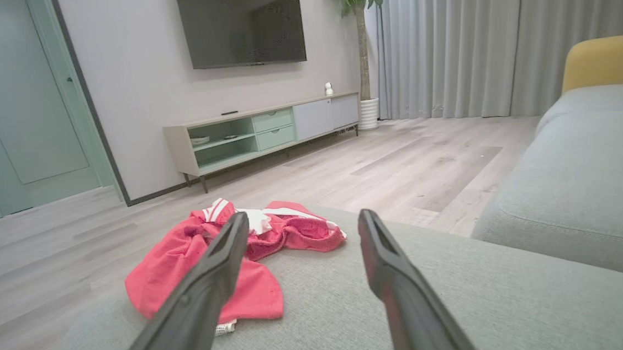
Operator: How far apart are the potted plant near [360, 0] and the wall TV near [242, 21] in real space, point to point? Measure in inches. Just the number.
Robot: 61.8
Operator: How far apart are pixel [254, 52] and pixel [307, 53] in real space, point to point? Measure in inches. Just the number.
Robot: 29.7
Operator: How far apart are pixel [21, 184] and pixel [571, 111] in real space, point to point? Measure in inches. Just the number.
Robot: 147.3
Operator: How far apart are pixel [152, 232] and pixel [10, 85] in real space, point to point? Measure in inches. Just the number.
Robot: 75.3
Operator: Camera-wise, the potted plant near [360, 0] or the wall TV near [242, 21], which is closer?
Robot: wall TV
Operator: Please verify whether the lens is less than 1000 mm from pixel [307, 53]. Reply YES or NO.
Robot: NO
